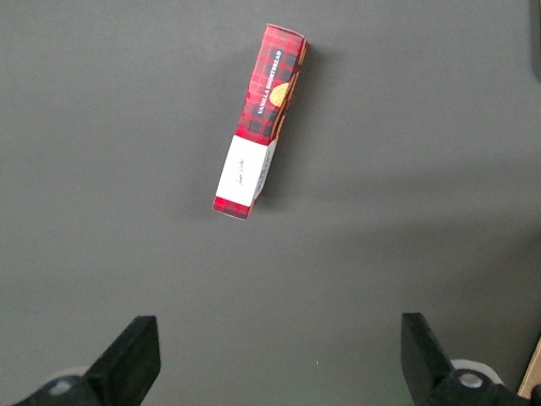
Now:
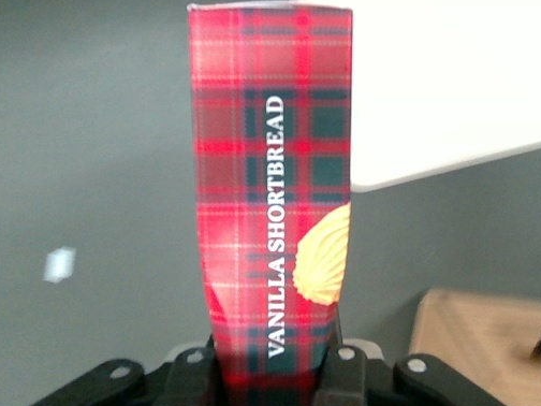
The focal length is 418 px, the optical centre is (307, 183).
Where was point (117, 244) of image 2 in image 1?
[331, 114]
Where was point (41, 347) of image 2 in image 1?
hidden
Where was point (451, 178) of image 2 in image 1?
out of view
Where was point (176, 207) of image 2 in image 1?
[392, 84]
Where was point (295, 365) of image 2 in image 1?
moved
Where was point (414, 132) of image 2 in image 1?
out of view
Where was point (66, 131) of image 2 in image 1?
[307, 1]
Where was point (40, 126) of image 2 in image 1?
out of view
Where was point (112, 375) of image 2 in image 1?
on the gripper
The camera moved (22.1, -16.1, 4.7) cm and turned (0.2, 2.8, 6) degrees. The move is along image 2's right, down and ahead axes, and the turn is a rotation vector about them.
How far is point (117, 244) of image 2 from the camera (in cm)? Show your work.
In image 1: (331, 114)
Lens distortion: small
Without the rotation = (331, 114) rotated by (-0.2, -2.8, -6) degrees = (303, 115)
Disparity in x = 303 - 117 = 186 px
Pixels from centre = 303 - 307 = -4 px
Depth = (focal length × move right - pixels from centre × move ahead) / disparity = (418 × 22.1 - (-4) × 4.7) / 186 = (9237.8 - (-18.8)) / 186 = 9256.6 / 186 = 49.8 cm
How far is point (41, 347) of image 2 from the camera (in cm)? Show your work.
In image 1: hidden, so can't triangulate
Depth by eye ≈ 52.5 cm
